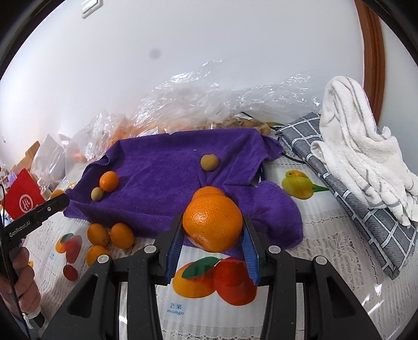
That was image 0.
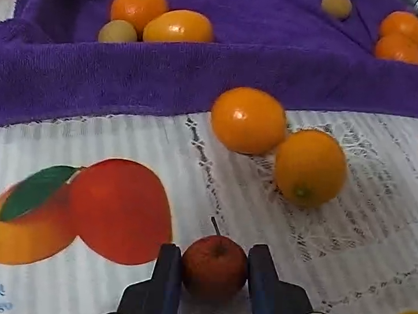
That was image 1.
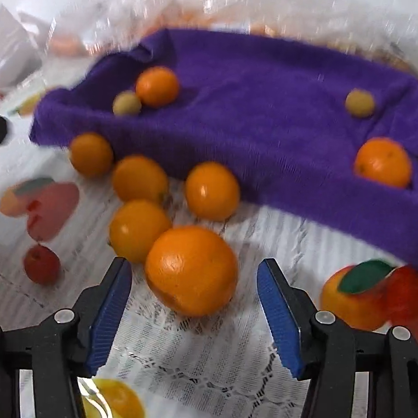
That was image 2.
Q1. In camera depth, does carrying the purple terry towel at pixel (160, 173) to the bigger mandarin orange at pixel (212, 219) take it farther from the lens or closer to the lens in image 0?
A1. Closer.

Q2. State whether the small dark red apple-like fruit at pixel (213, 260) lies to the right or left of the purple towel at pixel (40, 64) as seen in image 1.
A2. Right.

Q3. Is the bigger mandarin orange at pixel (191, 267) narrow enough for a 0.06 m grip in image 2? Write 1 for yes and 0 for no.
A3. 1

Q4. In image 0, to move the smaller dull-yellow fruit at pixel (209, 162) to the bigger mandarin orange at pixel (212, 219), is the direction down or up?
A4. Down.

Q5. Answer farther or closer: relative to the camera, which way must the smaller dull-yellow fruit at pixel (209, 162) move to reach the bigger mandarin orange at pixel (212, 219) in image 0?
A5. Closer.

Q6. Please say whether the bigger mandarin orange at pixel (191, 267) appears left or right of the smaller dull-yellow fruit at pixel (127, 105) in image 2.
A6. Right.

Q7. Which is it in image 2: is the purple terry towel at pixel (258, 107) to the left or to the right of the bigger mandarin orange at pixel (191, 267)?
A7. Right.

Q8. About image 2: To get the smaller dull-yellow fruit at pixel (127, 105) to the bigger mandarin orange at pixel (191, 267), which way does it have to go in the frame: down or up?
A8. Down.

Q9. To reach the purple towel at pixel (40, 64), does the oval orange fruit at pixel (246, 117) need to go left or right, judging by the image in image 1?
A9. Left.

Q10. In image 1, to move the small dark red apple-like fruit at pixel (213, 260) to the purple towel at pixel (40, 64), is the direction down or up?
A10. Up.

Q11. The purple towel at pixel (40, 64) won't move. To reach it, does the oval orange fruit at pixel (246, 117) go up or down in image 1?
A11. Up.

